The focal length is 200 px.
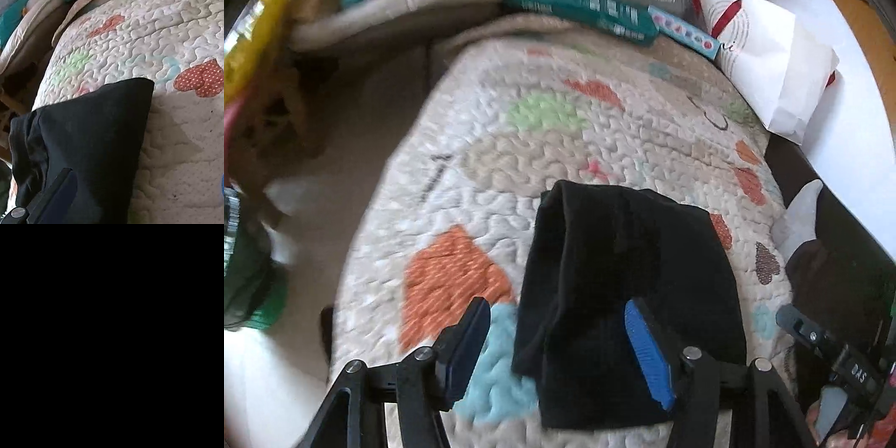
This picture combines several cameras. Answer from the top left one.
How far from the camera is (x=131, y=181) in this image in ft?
0.563

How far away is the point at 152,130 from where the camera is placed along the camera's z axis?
0.223 meters

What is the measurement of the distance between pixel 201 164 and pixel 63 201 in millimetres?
130

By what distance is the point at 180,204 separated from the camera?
0.159 meters

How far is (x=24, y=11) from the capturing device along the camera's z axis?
0.681 metres

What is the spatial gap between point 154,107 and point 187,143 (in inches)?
2.58

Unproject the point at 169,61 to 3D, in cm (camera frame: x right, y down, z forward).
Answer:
(7.8, -7.0, 26.5)

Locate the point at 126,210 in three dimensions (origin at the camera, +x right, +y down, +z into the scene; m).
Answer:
(0.010, 0.082, 0.156)

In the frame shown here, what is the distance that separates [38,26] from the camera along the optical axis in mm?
604

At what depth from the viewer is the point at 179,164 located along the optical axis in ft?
0.599

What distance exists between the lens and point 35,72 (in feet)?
4.789

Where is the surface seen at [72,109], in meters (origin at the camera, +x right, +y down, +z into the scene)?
(-0.043, -0.002, 0.224)

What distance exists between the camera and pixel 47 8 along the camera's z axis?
57.9 cm

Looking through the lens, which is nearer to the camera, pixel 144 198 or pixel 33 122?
pixel 144 198

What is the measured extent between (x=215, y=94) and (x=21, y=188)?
0.265 m

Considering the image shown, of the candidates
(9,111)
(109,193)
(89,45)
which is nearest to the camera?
(109,193)

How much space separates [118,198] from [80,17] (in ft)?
1.788

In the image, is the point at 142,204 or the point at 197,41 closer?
the point at 142,204

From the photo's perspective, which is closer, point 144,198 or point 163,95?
point 144,198

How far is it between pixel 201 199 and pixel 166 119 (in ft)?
0.321

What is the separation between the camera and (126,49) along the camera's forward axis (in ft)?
1.086

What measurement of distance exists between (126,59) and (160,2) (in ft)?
0.495

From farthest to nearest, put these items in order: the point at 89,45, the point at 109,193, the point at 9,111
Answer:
the point at 9,111, the point at 89,45, the point at 109,193
